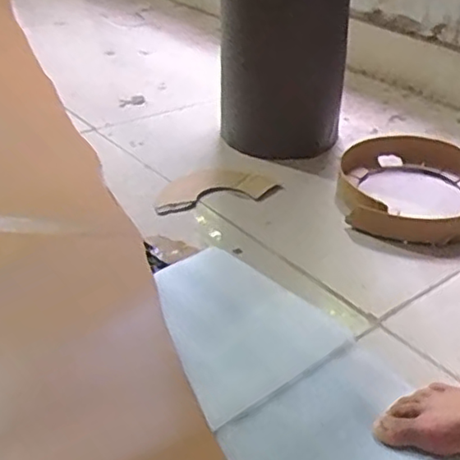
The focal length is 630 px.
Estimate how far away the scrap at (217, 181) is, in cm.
114.0
